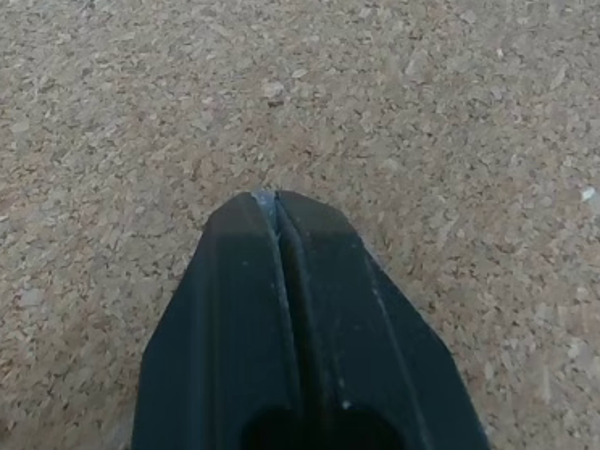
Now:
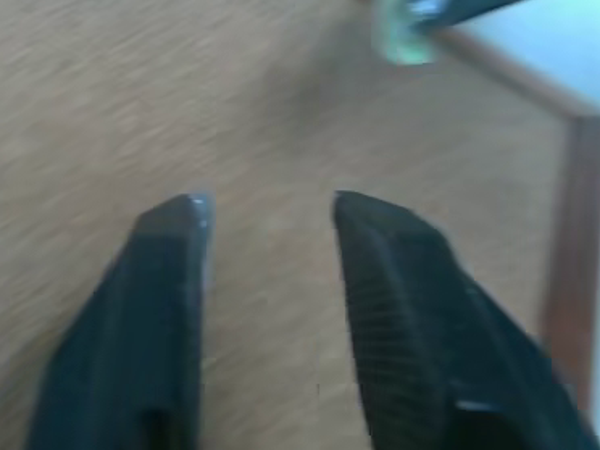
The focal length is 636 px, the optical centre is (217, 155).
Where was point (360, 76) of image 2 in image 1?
out of view
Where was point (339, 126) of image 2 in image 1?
out of view
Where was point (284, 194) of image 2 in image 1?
out of view
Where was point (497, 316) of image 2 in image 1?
on the gripper
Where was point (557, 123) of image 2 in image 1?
out of view
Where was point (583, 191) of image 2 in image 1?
out of view
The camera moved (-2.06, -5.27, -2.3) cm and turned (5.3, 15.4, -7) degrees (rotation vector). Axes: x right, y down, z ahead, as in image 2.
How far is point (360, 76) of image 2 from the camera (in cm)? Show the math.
Same point in image 1: out of view, so can't triangulate
Depth ≈ 24.3 cm
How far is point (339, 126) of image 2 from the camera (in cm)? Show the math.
Same point in image 1: out of view, so can't triangulate
Depth ≈ 21.8 cm
